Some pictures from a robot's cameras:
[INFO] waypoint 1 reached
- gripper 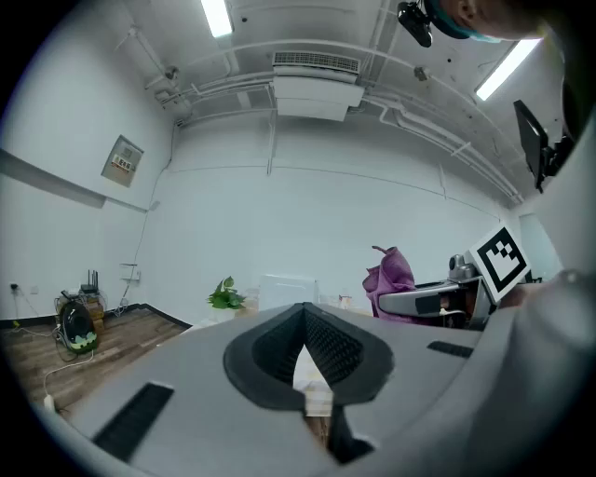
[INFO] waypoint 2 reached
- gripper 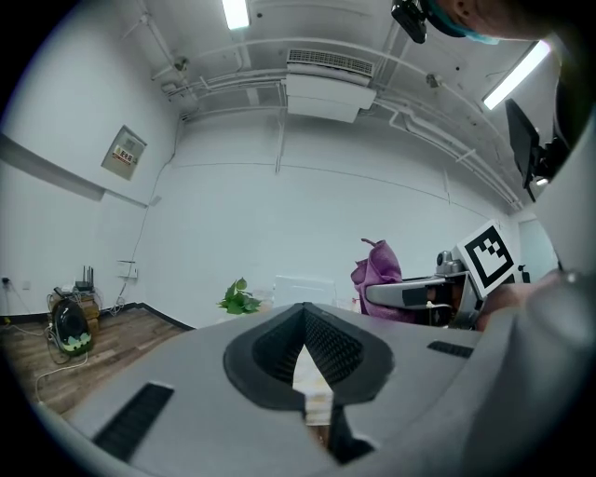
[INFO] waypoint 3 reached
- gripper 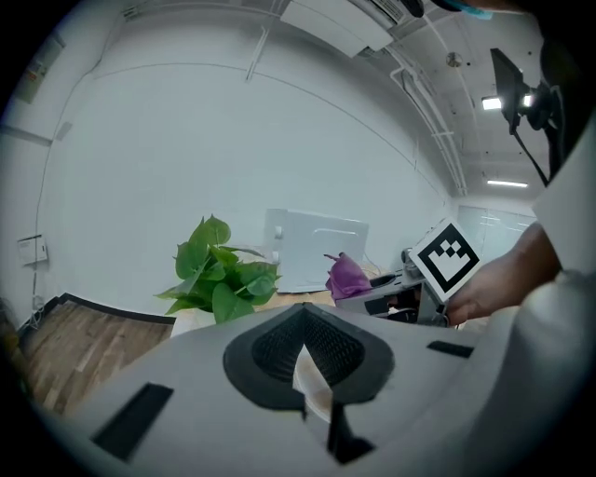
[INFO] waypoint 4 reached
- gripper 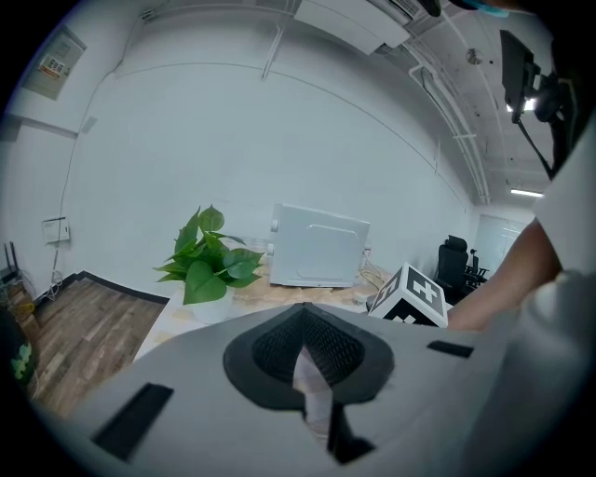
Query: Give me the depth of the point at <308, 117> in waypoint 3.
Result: ~3.3 ft.
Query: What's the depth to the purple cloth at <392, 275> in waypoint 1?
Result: ~0.5 ft.
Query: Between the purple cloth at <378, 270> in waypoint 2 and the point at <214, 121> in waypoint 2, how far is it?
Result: ~9.0 ft.
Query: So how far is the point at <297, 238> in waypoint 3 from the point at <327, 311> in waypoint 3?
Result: ~0.9 ft.
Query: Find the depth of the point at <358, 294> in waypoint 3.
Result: ~0.6 ft.
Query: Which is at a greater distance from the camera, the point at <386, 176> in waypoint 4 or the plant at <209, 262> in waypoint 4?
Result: The point at <386, 176> in waypoint 4.
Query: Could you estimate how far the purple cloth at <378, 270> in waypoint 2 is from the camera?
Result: ~0.6 ft.
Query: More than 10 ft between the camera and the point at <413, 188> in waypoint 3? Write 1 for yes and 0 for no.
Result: 0
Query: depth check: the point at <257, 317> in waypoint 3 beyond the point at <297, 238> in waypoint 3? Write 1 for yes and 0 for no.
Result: 0
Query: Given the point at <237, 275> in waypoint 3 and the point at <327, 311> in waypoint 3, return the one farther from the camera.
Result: The point at <237, 275> in waypoint 3.
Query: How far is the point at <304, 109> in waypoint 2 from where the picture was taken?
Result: ~4.6 ft.
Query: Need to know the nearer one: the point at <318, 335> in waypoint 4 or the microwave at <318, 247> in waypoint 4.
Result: The point at <318, 335> in waypoint 4.
